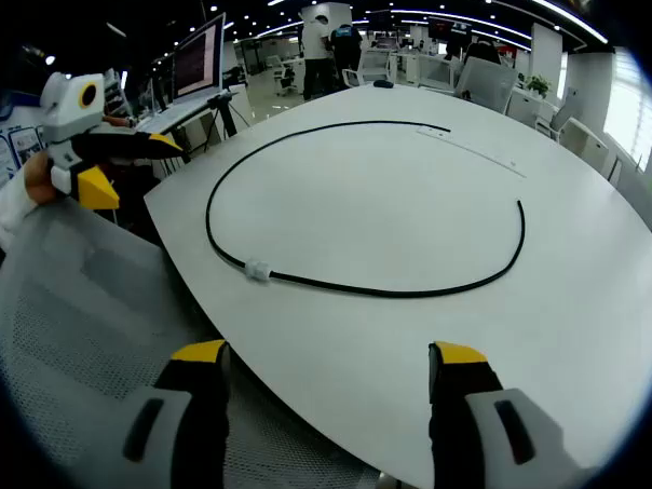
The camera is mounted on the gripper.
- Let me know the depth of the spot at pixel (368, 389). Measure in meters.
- 0.167 m.
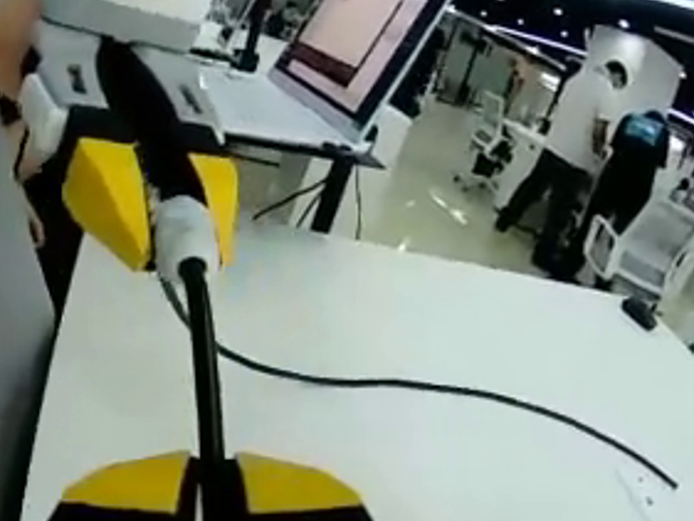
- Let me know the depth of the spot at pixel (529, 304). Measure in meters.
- 0.825 m.
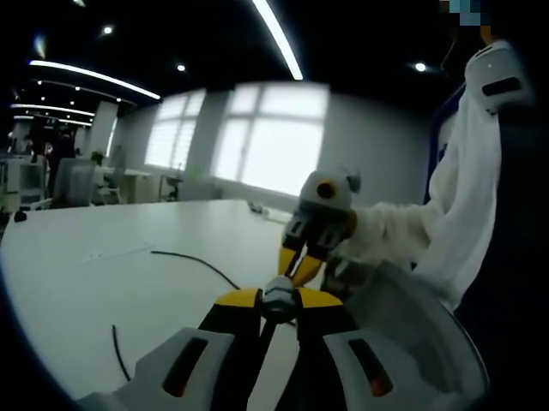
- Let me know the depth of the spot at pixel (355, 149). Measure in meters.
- 2.154 m.
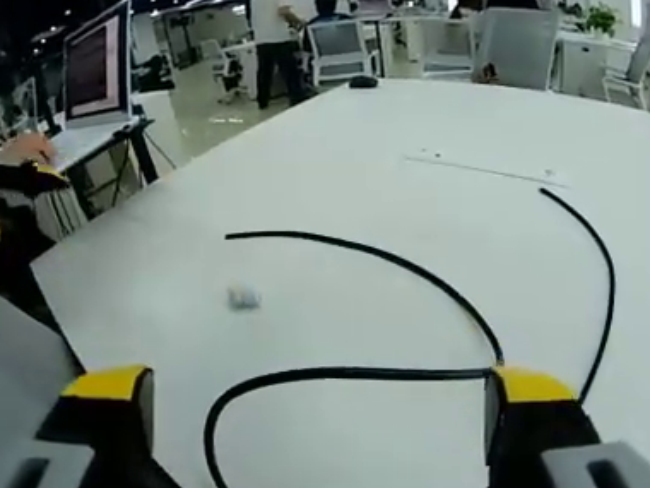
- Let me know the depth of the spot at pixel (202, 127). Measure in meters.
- 3.694 m.
